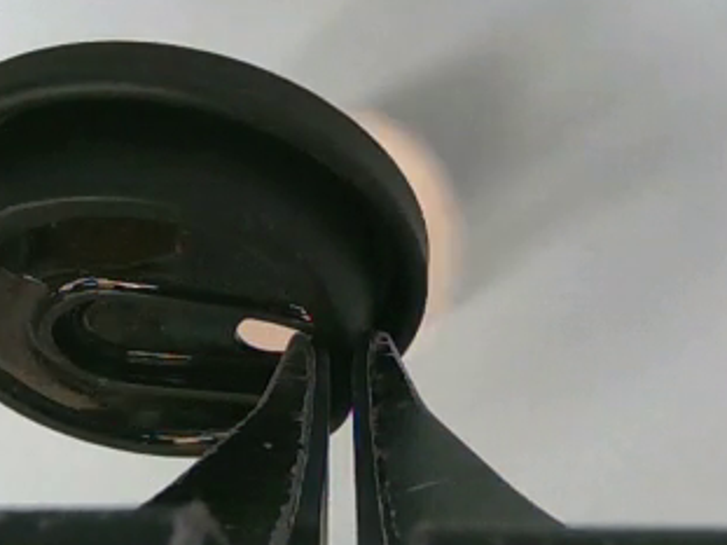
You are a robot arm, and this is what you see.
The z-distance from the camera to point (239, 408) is 0.16 metres.
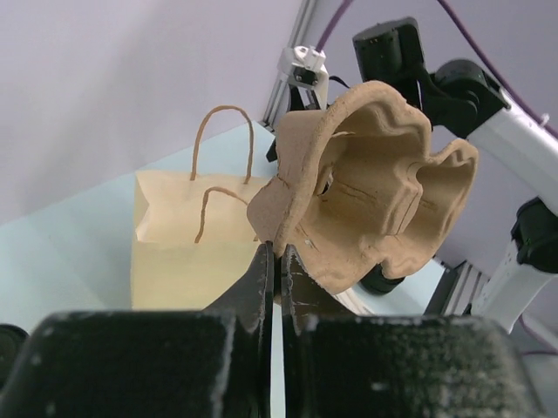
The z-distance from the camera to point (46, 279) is 0.56 metres.
